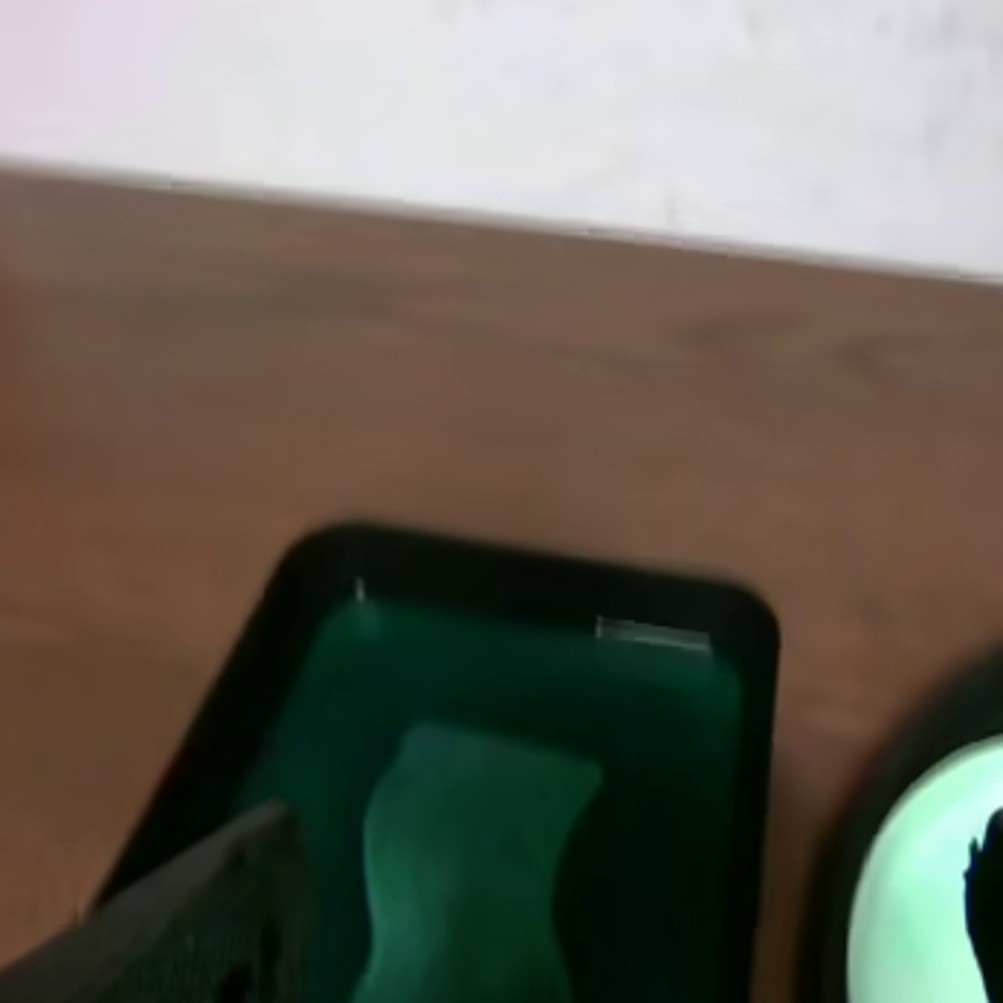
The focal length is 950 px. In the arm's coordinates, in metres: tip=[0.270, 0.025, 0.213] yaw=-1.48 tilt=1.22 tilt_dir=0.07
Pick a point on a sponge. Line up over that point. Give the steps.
Sponge: pixel (468, 868)
Where the gripper would land: below the picture
Gap right in the picture ≈ -0.042 m
Gap up in the picture ≈ 0.084 m
Picture right, in the arm's axes = (cos(yaw), sin(yaw)) = (cos(-1.48), sin(-1.48)) = (0.091, -0.996)
Picture up, in the arm's axes = (-sin(yaw), cos(yaw)) = (0.996, 0.091)
Move = gap right × picture right + gap up × picture up = -0.042 × (0.091, -0.996) + 0.084 × (0.996, 0.091) = (0.080, 0.049) m
Goal = tip + move = (0.270, 0.025) + (0.080, 0.049) = (0.350, 0.074) m
Length of the move = √(0.080² + 0.049²) = 0.094 m
Lined up to begin with (within 0.02 m)? 0.094 ≥ 0.02, so no
